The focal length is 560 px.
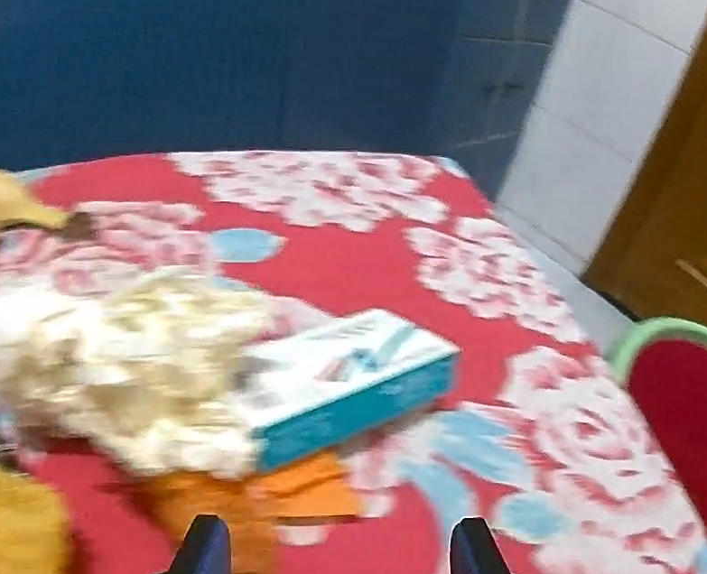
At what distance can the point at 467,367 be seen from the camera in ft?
0.84

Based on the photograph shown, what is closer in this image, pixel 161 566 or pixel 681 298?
pixel 161 566

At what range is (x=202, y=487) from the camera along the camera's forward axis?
155 millimetres

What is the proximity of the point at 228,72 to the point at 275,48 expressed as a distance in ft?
0.23

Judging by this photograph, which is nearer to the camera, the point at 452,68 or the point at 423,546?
the point at 423,546

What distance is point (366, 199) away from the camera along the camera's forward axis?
1.158 feet

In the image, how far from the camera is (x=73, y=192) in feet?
1.01

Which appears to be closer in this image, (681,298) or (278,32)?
(278,32)

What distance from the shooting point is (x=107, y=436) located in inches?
5.48

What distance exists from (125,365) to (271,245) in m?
0.17

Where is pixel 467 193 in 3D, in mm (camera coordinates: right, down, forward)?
(80, -68, 389)

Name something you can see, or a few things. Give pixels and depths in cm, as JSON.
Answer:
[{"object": "orange wrapper", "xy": [259, 500], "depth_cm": 16.9}, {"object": "teal-and-white box", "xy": [358, 383], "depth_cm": 18.9}]

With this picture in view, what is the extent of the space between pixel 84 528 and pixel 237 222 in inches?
7.49

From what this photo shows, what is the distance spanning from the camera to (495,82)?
1.05m

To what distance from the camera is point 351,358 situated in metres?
0.20

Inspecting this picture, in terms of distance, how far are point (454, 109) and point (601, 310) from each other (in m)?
0.61

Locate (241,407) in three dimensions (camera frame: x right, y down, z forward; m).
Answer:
(-0.036, 0.038, 0.172)

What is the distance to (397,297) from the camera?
284 millimetres
